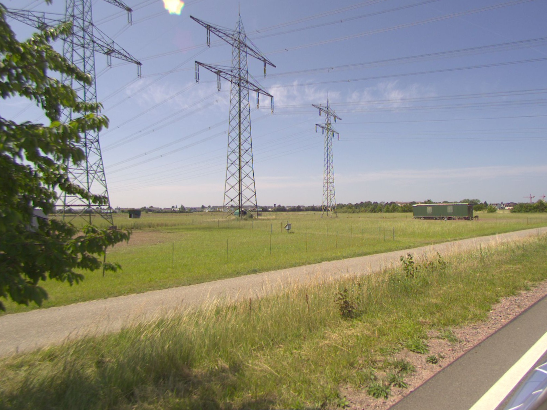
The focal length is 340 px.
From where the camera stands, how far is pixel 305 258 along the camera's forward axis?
16.1 metres

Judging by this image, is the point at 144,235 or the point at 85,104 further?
the point at 144,235

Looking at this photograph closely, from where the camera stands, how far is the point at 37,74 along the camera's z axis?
2.77 metres

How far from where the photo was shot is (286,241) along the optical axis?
79.7 ft

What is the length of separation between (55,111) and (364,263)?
43.0ft

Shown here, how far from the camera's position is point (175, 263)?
14312 millimetres

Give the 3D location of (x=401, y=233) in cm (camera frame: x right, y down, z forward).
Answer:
(1169, 249, 3100)

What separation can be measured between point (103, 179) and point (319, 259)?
119ft

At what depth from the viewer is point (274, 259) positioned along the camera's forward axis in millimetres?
15757

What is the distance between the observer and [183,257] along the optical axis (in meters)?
16.9

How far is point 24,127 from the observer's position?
8.90 feet

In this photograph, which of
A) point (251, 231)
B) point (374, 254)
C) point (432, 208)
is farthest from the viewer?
point (432, 208)

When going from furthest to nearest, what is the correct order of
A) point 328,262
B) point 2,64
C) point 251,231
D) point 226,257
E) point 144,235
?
1. point 251,231
2. point 144,235
3. point 226,257
4. point 328,262
5. point 2,64

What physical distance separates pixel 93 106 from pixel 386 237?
2598 cm

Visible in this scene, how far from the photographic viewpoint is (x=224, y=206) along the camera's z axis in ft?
215

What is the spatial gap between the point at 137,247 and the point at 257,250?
8380 mm

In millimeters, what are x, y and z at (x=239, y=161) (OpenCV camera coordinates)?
(-6930, -8413, 68386)

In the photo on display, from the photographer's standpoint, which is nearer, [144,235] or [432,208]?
[144,235]

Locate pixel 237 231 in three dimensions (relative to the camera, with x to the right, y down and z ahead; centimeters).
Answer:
(-392, 270, 3663)

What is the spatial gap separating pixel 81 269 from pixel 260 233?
1950 centimetres

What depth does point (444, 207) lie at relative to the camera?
243 ft

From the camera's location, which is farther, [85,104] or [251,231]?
[251,231]

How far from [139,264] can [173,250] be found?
14.8 ft
